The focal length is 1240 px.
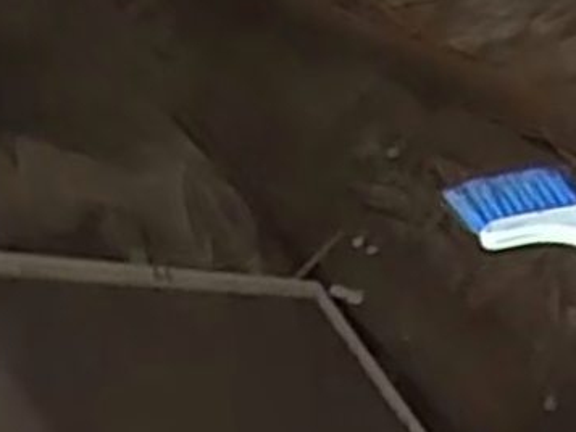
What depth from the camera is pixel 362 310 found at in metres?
1.458

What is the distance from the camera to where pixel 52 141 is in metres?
1.509

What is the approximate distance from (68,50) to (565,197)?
115.6 cm

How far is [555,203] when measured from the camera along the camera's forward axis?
582mm

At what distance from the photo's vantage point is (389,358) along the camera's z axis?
143.8 centimetres

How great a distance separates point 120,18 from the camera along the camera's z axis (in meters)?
1.674

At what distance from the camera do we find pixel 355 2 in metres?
1.643

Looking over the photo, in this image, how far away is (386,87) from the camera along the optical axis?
1.579m

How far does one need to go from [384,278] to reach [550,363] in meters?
0.220

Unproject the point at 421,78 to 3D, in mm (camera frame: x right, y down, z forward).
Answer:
(171, -176, 1580)

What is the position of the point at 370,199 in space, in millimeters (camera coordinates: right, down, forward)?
(102, -21, 1534)

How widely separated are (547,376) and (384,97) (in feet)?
1.337

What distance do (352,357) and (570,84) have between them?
0.473 m

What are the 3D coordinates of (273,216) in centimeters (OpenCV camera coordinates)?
(-1.5, 0.0, 150.7)

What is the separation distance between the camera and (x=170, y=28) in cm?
164.3

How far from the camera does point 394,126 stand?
156.0 centimetres

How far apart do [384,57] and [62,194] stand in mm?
456
